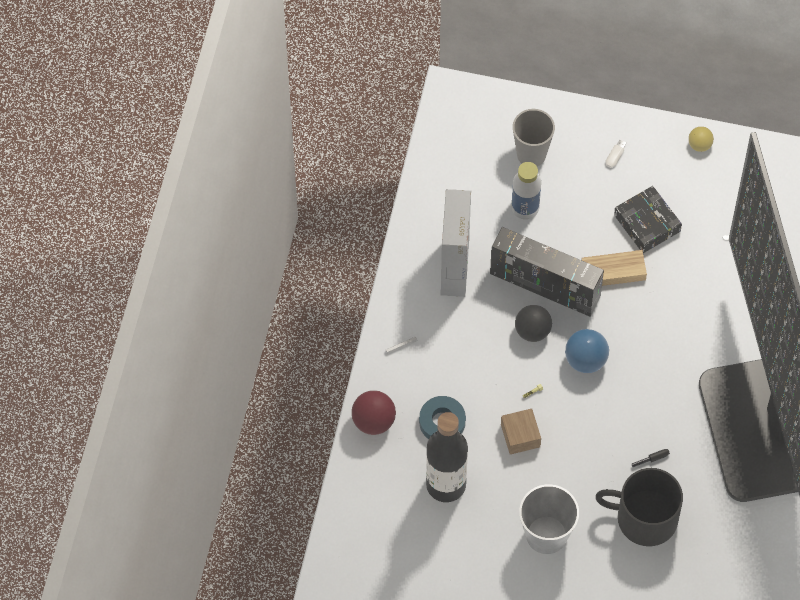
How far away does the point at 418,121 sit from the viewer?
4889 mm

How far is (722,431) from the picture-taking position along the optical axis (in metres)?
4.645

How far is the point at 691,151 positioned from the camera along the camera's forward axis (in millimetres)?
4865

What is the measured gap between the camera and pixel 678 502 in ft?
14.948

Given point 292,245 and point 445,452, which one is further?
point 292,245

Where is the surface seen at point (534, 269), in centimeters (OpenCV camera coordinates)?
(20.4, -4.6, 468.6)

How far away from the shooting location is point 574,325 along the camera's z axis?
15.530 ft

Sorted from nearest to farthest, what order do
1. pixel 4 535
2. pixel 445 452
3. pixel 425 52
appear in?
pixel 445 452 → pixel 4 535 → pixel 425 52

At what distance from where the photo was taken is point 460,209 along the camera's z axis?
462.6 cm

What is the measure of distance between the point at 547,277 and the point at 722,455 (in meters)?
0.376

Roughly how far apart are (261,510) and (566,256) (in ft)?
2.951

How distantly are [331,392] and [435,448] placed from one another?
0.948 meters

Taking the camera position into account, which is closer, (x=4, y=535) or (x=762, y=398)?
(x=762, y=398)

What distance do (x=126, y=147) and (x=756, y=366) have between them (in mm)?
1436

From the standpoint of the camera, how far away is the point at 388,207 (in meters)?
5.557

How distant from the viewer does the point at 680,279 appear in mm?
4767

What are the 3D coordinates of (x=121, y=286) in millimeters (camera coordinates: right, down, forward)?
(-494, -24, 5489)
